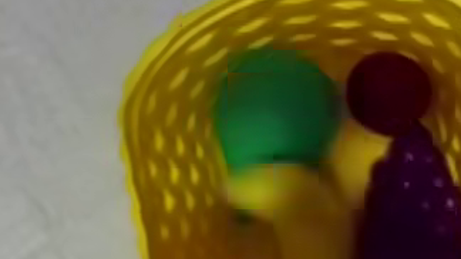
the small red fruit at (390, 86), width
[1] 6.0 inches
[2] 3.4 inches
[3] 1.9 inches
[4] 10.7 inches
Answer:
[3]
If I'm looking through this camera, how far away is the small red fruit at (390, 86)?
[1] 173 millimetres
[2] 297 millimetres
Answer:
[2]
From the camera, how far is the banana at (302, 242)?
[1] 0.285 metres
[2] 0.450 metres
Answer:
[1]
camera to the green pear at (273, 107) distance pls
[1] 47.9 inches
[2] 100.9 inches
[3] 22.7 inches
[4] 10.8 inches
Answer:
[4]
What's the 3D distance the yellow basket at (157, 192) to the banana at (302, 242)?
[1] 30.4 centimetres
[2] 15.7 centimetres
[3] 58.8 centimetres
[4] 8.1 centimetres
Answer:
[4]
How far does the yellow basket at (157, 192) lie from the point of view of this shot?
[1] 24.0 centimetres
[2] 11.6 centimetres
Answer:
[1]
